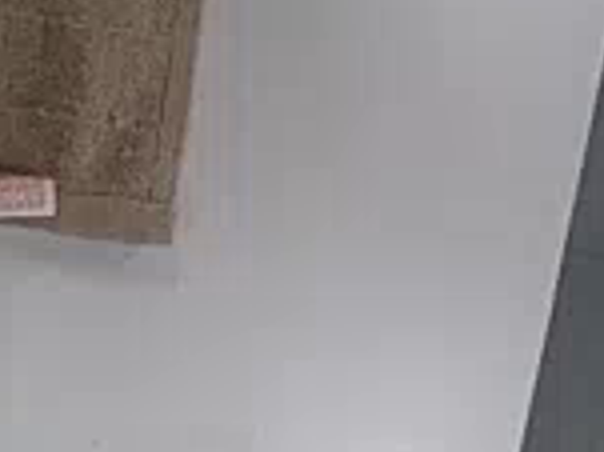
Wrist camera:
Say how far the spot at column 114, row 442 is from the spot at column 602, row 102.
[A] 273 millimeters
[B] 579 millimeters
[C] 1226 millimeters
C

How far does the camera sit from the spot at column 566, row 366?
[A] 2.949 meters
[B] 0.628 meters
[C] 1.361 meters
C

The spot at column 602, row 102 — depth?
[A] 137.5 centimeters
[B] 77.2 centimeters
A

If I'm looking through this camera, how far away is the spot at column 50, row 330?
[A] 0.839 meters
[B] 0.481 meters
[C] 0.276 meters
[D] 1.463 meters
C

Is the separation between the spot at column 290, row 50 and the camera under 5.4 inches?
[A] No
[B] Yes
A

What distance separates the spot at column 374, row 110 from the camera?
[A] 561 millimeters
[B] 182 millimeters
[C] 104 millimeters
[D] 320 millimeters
D

